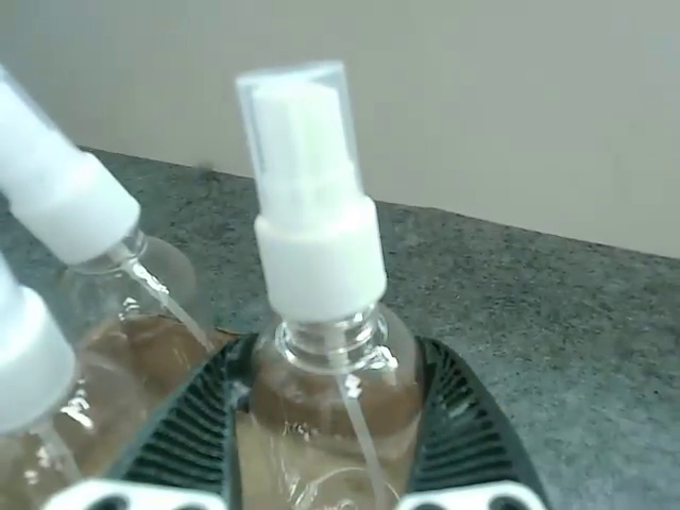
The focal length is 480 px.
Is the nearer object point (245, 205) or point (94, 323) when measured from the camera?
point (94, 323)

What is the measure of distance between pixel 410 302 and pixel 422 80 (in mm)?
122

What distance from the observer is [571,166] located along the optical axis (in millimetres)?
268

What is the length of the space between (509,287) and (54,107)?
34.7 centimetres

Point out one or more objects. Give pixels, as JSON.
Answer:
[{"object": "held bottle", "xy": [320, 398]}]

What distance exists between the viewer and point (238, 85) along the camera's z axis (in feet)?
0.957

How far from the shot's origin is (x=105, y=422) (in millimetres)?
105

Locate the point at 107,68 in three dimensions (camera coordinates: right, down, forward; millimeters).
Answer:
(-164, -126, 323)

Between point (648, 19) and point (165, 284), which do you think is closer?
point (165, 284)

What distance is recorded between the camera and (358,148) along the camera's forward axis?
0.302 meters

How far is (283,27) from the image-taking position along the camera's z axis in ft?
0.885

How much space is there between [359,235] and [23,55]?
365 millimetres

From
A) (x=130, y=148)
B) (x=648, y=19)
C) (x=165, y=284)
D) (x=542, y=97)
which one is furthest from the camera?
(x=130, y=148)

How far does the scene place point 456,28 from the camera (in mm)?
243

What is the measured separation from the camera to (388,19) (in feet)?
0.822

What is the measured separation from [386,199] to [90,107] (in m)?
0.224

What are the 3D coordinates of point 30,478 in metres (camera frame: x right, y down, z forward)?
(-0.065, 0.045, 0.097)

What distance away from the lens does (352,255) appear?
0.091 metres
